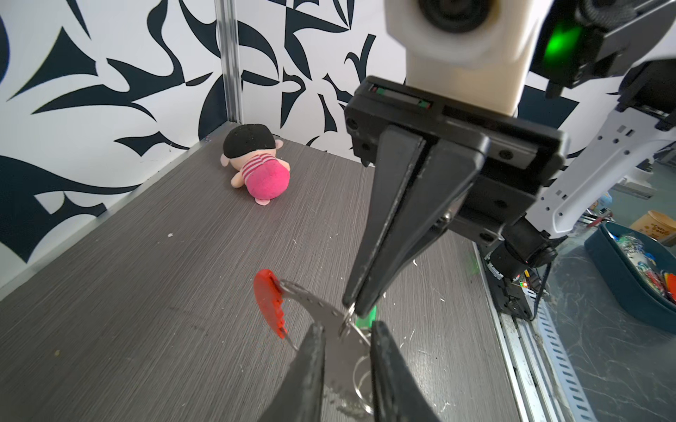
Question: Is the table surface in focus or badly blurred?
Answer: Mostly in focus

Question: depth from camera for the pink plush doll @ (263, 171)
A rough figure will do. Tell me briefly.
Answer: Seen from the camera, the pink plush doll @ (263, 171) lies at a depth of 49 cm.

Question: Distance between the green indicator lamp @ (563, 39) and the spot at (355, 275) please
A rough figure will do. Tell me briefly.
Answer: The 3D distance between the green indicator lamp @ (563, 39) and the spot at (355, 275) comes to 19 cm.

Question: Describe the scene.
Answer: A robot gripper holds a shiny metallic item with a red-orange part above a dark wood-grain table. A plush doll in pink sits near the corner of white panels with black shapes. Another robot arm and a dark teal bin are visible on the right.

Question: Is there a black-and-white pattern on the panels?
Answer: Yes, the panels have black shapes on a white background.

